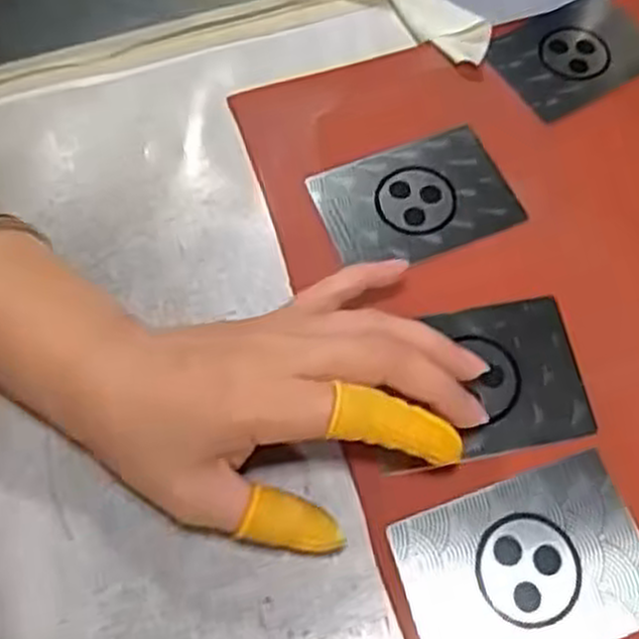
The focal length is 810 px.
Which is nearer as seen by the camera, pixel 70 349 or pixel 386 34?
pixel 70 349

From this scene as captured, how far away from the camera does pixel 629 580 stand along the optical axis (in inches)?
11.49

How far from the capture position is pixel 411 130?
0.383m

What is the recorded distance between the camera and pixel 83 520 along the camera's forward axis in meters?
0.328

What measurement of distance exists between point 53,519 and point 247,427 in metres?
0.097

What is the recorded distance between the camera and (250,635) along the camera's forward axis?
30.6 centimetres

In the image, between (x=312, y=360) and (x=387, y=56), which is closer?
(x=312, y=360)

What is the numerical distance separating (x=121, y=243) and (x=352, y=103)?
13.1cm

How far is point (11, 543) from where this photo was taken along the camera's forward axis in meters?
0.328

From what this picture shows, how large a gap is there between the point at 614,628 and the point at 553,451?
63 mm

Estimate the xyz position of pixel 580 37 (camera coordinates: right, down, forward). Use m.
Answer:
(0.140, -0.151, 0.406)

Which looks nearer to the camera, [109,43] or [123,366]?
[123,366]

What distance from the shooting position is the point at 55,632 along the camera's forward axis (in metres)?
0.312

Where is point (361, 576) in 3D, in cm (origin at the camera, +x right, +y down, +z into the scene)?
(1.6, 9.2, 30.9)

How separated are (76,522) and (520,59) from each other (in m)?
0.293

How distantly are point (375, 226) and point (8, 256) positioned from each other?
15.1 centimetres

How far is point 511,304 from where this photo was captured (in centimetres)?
34.2

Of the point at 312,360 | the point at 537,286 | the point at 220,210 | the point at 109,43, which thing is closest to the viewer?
the point at 312,360

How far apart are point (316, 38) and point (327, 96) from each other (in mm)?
45

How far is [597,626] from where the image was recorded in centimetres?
28.9

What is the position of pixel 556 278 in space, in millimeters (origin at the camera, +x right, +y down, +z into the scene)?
(105, -18, 347)

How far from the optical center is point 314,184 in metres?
0.371

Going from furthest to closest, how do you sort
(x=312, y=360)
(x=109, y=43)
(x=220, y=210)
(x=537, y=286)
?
(x=109, y=43)
(x=220, y=210)
(x=537, y=286)
(x=312, y=360)
